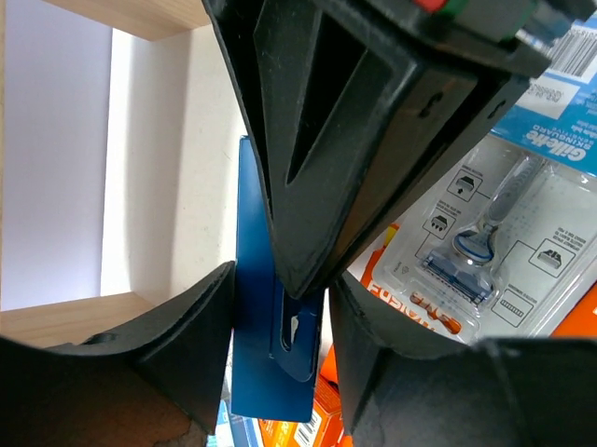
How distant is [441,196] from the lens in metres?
0.238

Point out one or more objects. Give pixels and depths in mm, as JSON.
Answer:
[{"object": "blister card", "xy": [504, 233], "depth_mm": 211}]

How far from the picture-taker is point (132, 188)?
0.554 meters

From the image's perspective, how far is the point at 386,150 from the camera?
0.227ft

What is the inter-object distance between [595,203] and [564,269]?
0.037 meters

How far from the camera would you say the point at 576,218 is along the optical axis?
19.2 cm

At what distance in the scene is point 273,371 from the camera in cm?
14.2

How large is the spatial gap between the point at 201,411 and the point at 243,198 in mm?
67

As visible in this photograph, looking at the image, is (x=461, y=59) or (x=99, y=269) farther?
(x=99, y=269)

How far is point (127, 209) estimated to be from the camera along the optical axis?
22.33 inches

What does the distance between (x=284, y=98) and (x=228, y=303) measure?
7.3cm

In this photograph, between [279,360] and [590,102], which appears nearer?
[279,360]

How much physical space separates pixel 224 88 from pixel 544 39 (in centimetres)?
36.4

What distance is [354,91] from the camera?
7.4 centimetres

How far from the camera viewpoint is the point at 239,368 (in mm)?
143

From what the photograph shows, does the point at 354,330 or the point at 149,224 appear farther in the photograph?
the point at 149,224

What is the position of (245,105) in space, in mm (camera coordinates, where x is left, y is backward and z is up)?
(14, -101, 34)

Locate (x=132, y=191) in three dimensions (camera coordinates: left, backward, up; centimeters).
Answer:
(24.8, -55.5, 5.5)
